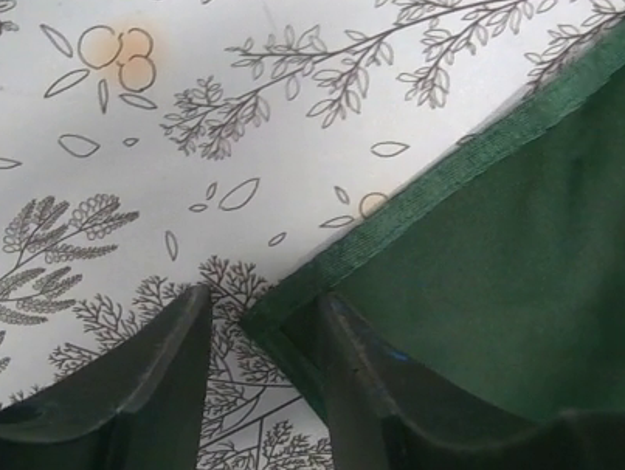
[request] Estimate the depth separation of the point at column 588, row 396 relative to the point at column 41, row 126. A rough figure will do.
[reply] The gap is 26 mm.
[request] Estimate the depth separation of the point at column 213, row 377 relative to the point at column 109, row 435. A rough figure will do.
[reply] The gap is 93 mm.
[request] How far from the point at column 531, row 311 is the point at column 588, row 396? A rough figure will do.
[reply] About 28 mm.
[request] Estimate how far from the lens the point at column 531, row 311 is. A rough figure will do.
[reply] The camera is 155 mm from the point at column 531, row 311.
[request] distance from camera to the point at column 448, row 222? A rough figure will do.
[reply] Roughly 147 mm.
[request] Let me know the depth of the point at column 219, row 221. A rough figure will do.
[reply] Looks like 144 mm.
